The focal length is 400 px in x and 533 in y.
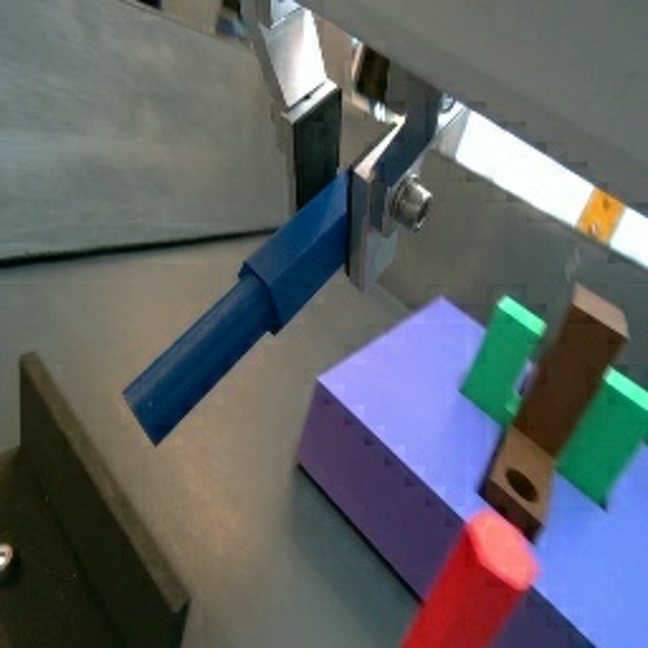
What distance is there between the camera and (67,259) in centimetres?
33.2

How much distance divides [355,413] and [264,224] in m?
0.332

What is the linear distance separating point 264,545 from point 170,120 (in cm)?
36.4

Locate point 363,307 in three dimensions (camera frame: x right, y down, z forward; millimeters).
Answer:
(56, -14, 475)

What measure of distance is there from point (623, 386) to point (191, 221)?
393 mm

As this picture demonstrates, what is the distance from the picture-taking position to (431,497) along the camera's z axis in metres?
0.207

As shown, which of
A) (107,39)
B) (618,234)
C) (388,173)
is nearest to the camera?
(388,173)

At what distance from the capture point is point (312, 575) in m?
0.212

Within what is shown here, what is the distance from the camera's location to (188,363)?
0.110 metres

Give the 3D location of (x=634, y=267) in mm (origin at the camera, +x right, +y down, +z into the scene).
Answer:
(327, -44, 403)

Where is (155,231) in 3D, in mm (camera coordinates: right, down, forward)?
(-161, -69, 392)

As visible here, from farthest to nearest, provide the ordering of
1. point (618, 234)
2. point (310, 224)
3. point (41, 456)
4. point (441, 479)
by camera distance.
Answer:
point (618, 234) → point (441, 479) → point (41, 456) → point (310, 224)

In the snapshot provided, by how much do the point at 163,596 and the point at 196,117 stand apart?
0.423m

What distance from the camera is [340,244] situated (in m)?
0.137

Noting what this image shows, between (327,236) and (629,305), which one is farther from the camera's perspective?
(629,305)

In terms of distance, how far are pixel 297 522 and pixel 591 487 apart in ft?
0.617

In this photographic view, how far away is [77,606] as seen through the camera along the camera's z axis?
0.520ft

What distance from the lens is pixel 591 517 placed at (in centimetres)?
23.7

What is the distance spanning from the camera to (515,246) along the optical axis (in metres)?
0.455

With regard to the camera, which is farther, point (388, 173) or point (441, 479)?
point (441, 479)

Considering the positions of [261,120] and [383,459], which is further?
[261,120]

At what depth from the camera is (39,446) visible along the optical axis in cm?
17.9

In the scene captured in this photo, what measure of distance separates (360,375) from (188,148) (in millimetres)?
309
